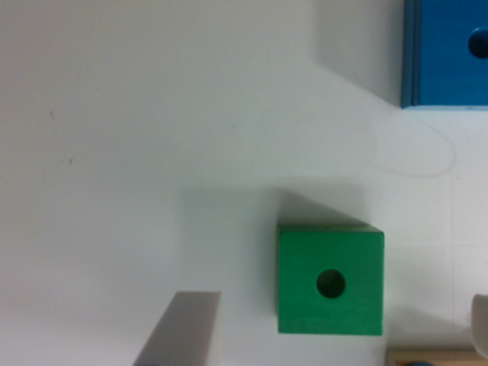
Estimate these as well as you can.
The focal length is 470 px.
[request] Jaw opening for the green block? A rough figure will do.
[reply] about 59mm
